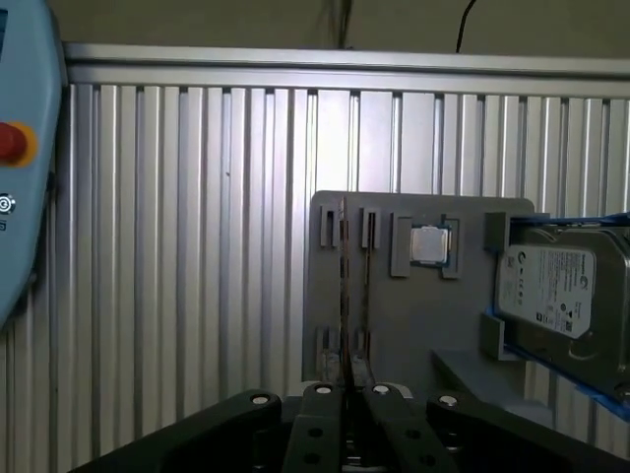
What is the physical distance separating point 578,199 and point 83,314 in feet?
1.565

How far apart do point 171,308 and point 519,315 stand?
30.3 centimetres

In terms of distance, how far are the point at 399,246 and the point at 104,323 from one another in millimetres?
281

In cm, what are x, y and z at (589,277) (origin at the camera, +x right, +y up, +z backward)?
(17.1, -2.3, -24.1)

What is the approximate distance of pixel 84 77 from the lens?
354 mm

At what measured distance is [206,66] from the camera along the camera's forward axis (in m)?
0.357

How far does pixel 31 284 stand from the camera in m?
0.350

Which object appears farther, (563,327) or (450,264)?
(450,264)

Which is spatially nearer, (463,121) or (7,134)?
(7,134)

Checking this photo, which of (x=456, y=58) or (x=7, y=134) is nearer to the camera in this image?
(x=7, y=134)

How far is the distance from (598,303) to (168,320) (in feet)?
1.102

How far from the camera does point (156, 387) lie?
36.4 centimetres

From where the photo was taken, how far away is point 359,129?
0.359m

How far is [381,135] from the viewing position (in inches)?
14.12

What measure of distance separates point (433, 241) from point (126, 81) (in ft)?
1.035

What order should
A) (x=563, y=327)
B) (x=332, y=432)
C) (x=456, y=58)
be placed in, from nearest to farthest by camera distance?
(x=332, y=432), (x=563, y=327), (x=456, y=58)

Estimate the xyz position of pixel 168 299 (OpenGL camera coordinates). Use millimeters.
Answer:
(-137, -54, -361)

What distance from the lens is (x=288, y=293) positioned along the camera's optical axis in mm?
362

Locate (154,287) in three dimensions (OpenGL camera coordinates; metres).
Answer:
(-0.150, -0.043, -0.360)

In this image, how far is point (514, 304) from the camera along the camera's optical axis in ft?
1.051

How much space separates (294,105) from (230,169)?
3.28 inches

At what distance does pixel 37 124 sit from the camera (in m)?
0.316

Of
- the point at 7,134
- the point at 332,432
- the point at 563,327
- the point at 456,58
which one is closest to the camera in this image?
the point at 332,432
